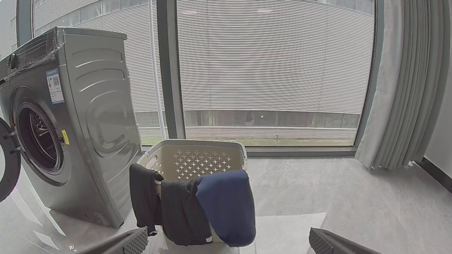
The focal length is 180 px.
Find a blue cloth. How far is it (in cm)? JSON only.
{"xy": [224, 195], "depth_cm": 49.0}
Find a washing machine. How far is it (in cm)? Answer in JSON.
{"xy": [64, 90], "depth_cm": 41.6}
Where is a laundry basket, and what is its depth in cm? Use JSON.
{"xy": [181, 161], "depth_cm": 79.3}
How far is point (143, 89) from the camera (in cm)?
117.9
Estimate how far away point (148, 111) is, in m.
1.258
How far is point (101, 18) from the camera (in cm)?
92.9
